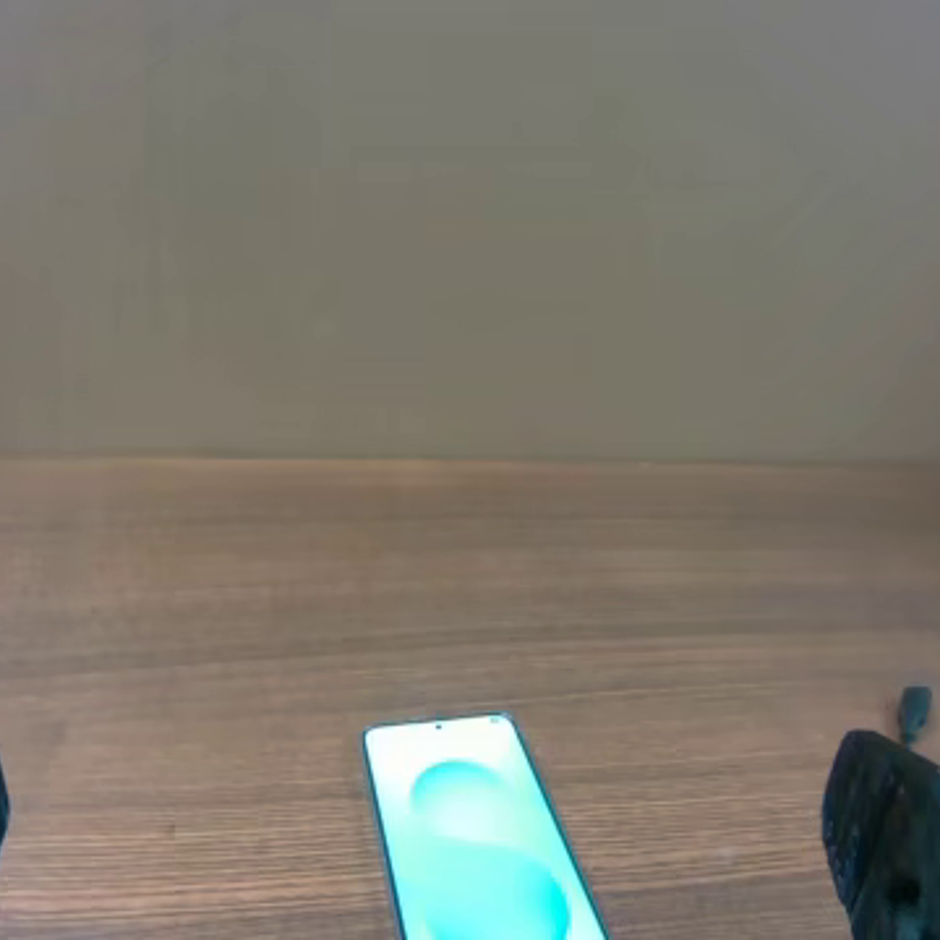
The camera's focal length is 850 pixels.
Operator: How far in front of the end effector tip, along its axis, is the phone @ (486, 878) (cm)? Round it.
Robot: 14
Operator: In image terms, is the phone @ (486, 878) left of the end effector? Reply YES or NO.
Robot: NO
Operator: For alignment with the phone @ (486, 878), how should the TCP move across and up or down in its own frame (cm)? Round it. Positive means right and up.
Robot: 2, -19
